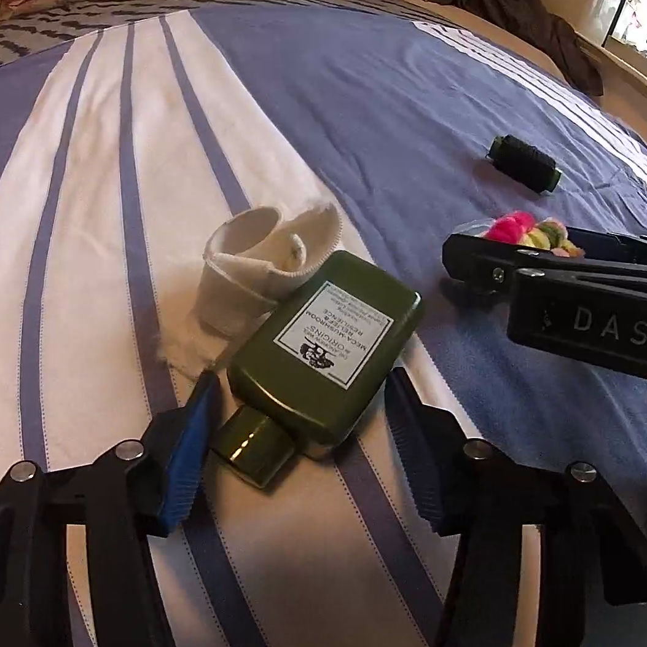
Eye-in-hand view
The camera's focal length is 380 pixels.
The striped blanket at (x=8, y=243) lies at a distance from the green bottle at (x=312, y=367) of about 174 mm.
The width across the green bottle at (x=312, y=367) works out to 39 mm.
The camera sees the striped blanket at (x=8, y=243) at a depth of 155 mm.
